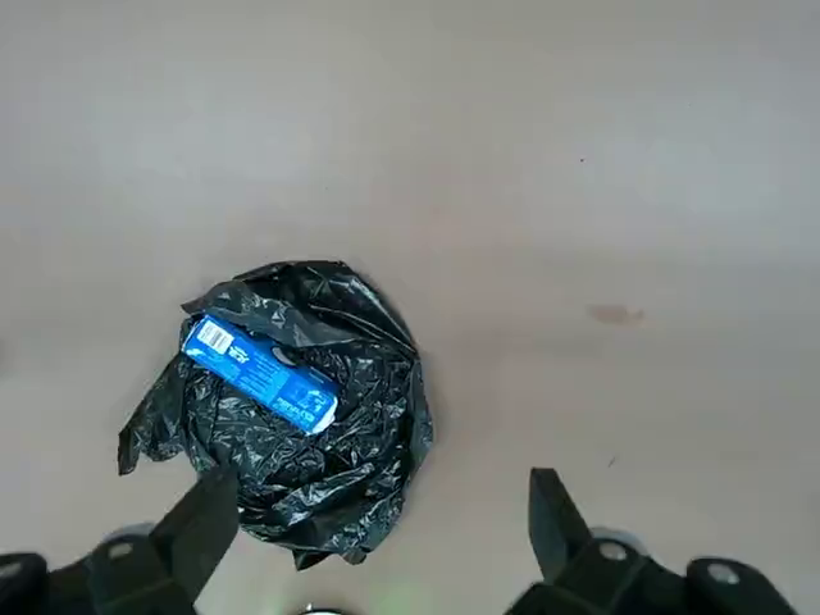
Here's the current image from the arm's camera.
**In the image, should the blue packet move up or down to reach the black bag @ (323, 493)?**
Down

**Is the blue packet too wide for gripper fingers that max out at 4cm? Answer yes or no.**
Yes

